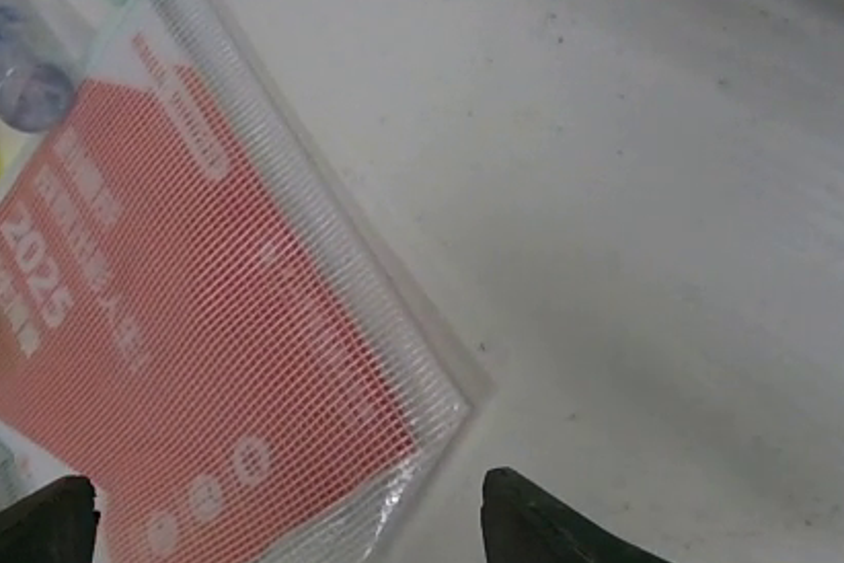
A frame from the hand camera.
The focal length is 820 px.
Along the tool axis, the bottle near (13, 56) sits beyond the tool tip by 23.2 centimeters.
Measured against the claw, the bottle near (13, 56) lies left.
